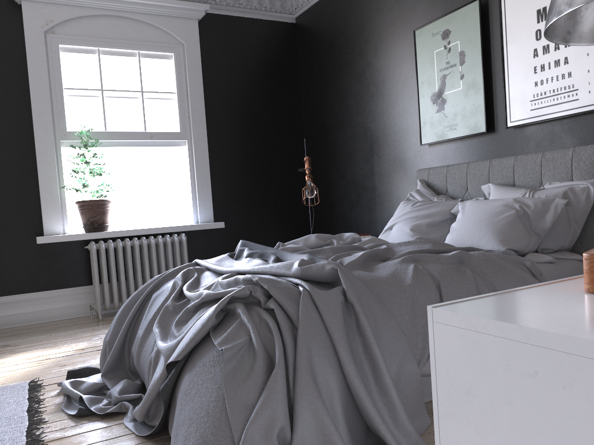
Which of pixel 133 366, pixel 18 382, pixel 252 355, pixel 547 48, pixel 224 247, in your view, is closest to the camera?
pixel 252 355

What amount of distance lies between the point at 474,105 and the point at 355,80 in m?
1.83

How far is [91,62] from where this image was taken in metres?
5.57

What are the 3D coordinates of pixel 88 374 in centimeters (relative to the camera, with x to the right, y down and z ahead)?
(-136, 92, 335)

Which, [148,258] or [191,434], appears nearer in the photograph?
[191,434]

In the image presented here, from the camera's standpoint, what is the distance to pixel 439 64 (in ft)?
14.9

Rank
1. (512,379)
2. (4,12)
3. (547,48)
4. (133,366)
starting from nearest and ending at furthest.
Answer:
(512,379), (133,366), (547,48), (4,12)

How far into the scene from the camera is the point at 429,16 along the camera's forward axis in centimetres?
467

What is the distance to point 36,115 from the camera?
528cm

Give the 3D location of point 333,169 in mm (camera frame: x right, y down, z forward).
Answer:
(446, -780, 6328)

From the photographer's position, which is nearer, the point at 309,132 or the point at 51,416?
the point at 51,416

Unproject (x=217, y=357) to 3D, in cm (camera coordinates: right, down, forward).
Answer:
(-32, 51, 209)

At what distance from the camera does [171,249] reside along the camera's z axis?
18.7 feet

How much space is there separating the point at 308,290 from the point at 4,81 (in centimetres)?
467

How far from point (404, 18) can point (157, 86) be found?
2824 mm

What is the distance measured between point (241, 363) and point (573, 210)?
98.7 inches

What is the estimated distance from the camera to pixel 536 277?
2.93 meters

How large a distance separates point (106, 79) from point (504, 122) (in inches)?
163

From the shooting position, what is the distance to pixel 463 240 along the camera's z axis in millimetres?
3448

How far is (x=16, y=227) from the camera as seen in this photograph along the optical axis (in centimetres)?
533

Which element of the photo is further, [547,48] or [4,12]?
[4,12]

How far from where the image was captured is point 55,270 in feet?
18.1

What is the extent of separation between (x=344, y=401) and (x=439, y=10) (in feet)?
12.5
